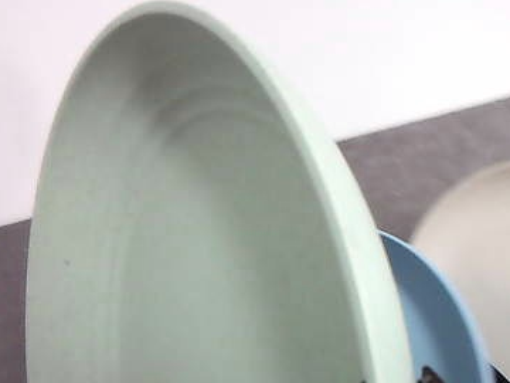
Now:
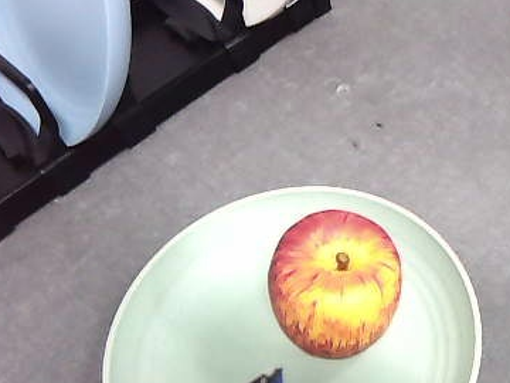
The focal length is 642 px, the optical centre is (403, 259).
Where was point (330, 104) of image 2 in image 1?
out of view
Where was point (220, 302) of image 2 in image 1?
out of view
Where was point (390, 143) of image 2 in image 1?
out of view
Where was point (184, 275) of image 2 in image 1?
out of view
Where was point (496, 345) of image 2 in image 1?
out of view
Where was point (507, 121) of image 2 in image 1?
out of view
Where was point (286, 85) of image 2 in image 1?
out of view
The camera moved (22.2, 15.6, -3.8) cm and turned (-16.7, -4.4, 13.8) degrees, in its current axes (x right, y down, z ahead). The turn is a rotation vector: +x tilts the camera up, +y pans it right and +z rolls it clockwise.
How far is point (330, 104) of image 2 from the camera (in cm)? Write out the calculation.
Match in image 1: out of view, so can't triangulate
Estimated depth ~ 47.3 cm
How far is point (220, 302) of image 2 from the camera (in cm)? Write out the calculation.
Match in image 1: out of view, so can't triangulate
Estimated depth ~ 37.8 cm
